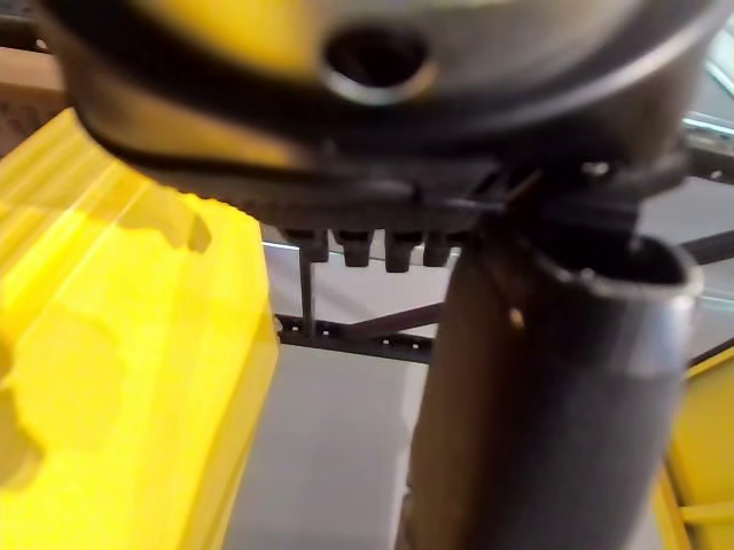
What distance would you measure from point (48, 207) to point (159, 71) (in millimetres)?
106

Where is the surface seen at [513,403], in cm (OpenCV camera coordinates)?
(1.9, 1.6, 5.1)

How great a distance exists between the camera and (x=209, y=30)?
0.044 m

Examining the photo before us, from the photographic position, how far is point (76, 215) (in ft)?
0.395

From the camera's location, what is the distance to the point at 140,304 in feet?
0.551

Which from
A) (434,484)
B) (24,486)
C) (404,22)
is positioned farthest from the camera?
(24,486)

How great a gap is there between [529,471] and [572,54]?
0.189ft

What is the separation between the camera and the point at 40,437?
0.128 meters

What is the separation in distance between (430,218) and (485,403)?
0.034m

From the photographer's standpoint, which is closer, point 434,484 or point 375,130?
point 375,130

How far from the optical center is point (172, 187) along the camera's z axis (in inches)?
2.46

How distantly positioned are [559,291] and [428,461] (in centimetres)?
4.6

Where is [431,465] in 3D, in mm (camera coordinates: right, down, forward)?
(10, 35, 70)

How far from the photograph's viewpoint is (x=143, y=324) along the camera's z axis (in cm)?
17.3

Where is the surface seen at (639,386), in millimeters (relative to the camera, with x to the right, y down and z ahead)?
(33, 12, 44)

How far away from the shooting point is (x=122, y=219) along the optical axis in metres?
0.144

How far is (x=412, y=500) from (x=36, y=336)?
0.134 metres

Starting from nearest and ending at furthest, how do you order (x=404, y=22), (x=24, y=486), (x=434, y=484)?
(x=404, y=22)
(x=434, y=484)
(x=24, y=486)

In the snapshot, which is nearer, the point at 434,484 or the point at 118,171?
the point at 434,484

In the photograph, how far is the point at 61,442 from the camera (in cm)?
13.9

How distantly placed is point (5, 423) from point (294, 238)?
11.9 centimetres

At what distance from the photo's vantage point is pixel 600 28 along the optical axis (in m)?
0.042

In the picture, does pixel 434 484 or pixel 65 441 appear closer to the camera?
pixel 434 484
